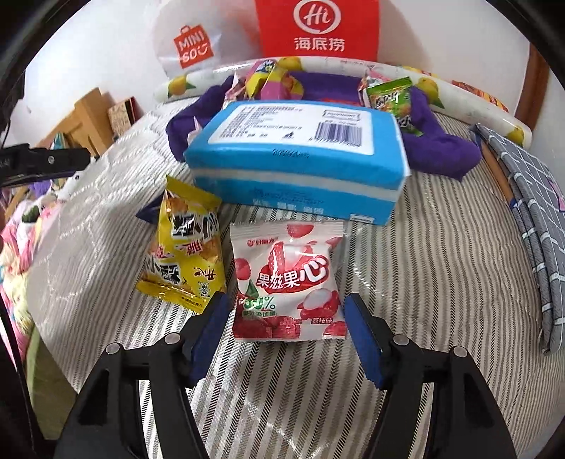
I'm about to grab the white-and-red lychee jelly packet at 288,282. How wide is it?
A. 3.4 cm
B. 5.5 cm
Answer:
B. 5.5 cm
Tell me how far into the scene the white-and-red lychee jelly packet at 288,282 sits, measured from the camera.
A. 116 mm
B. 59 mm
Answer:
A. 116 mm
